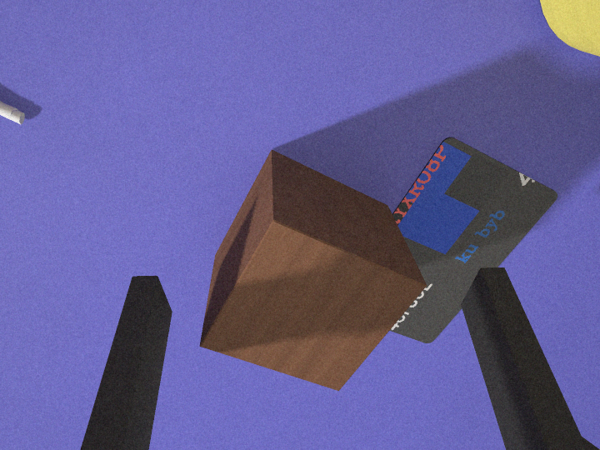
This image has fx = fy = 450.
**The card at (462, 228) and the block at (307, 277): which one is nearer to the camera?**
Pretty sure it's the block.

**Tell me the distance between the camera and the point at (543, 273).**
It's about 191mm away.

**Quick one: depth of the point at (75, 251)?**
Approximately 171mm.

